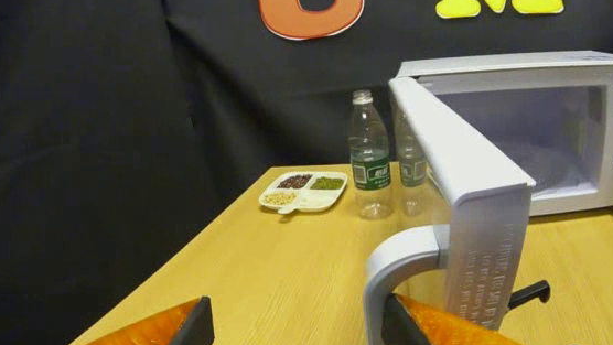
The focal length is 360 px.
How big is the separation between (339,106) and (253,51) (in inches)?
10.66

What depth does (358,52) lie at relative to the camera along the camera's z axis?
0.791 m

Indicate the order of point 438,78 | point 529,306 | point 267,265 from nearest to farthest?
point 529,306 → point 438,78 → point 267,265

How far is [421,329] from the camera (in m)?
0.115

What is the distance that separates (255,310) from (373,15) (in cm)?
74.6

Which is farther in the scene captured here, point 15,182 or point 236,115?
point 236,115

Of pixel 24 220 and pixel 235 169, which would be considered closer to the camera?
pixel 24 220

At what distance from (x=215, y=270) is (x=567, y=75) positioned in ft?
1.793

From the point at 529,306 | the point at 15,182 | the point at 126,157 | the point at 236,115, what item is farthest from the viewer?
the point at 236,115

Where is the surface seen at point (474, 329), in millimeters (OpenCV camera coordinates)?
(62, 67, 109)

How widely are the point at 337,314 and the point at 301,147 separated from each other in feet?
1.950

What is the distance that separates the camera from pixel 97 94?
0.716m

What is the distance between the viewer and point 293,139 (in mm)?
888

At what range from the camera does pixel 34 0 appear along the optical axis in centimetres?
55.1

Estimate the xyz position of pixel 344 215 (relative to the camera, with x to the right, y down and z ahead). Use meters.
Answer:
(0.063, 0.082, 0.578)

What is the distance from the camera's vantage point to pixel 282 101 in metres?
0.863

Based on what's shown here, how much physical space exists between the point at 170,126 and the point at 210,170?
0.183 meters

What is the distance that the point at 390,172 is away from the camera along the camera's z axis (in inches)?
22.75

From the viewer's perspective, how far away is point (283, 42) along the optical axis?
32.06 inches

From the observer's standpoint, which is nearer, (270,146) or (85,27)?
(85,27)

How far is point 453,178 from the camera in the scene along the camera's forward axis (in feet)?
0.389

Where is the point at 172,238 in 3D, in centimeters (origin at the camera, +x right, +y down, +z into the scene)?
(-36.4, 20.9, 89.8)

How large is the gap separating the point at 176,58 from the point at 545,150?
34.68 inches
